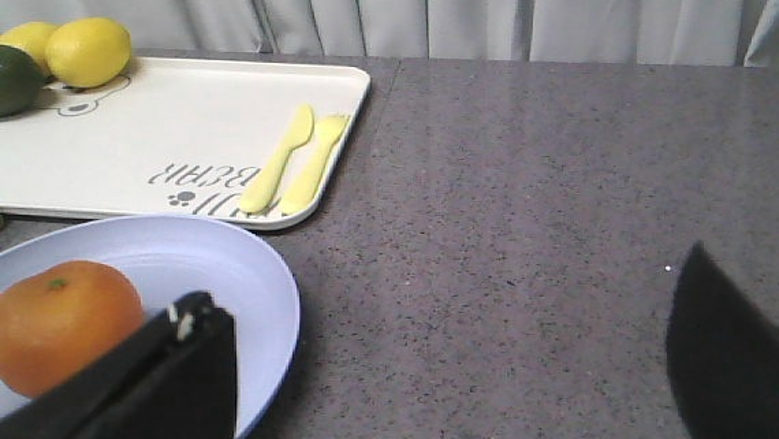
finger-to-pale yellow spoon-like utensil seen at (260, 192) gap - 17 inches.
